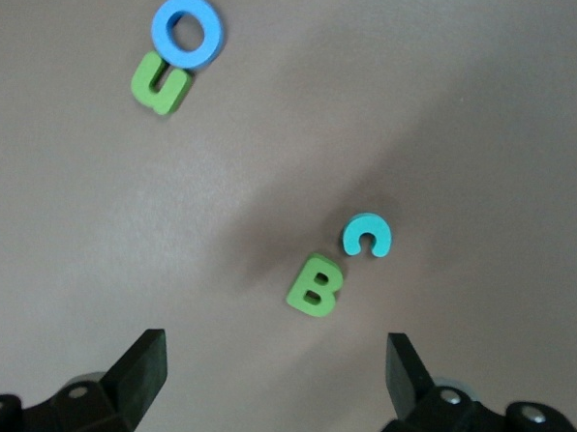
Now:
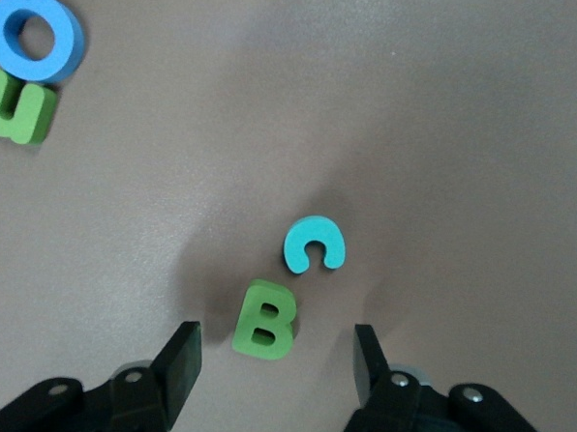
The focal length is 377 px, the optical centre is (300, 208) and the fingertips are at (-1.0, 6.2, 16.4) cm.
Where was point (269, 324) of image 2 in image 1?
[319, 289]
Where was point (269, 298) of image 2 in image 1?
[323, 269]
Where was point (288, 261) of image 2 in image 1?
[345, 245]
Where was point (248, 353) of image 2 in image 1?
[298, 307]
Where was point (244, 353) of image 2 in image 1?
[295, 307]
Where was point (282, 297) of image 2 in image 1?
[333, 270]
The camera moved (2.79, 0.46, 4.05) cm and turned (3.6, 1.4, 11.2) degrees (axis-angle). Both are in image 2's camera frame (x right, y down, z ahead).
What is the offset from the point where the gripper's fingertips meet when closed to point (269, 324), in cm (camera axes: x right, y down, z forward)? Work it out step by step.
In image 1: (319, 289)
Lens distortion: small
With the camera's turn undone = (319, 289) rotated by (-3.6, -1.4, -11.2) degrees = (328, 309)
Shift in x = 328 - 269 = 59 px
Pixels from centre = 328 - 300 = 28 px
Depth = (focal length · move right - pixels from centre · move ahead) / shift = (377 · 2.79 - 28 · 4.05) / 59 = (1051.83 - 113.4) / 59 = 938.43 / 59 = 15.9 cm
Right of the camera = (x - centre x) · depth / focal length = (269 - 300) · 15.9 / 377 = -1.3 cm
Down from the camera = (y - centre y) · depth / focal length = (324 - 208) · 15.9 / 377 = 4.9 cm
From the fingertips = (right, down, depth) - fingertips = (-1.3, 4.9, 15.9) - (-1.0, 6.2, 16.4) = (-0.3, -1.3, -0.5) cm
Between the fingers? maybe
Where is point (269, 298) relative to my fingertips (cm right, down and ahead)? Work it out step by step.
In image 1: (323, 269)
Lens distortion: small
With the camera's turn undone = (323, 269) rotated by (-3.6, -1.4, -11.2) degrees = (328, 289)
Shift in x = 328 - 269 = 59 px
Pixels from centre = 328 - 300 = 28 px
Depth = (focal length · move right - pixels from centre · move ahead) / shift = (377 · 2.79 - 28 · 4.05) / 59 = (1051.83 - 113.4) / 59 = 938.43 / 59 = 15.9 cm
Right of the camera = (x - centre x) · depth / focal length = (269 - 300) · 15.9 / 377 = -1.3 cm
Down from the camera = (y - centre y) · depth / focal length = (298 - 208) · 15.9 / 377 = 3.8 cm
From the fingertips = (right, down, depth) - fingertips = (-1.3, 3.8, 15.9) - (-1.0, 6.2, 16.4) = (-0.3, -2.4, -0.5) cm
Between the fingers? no
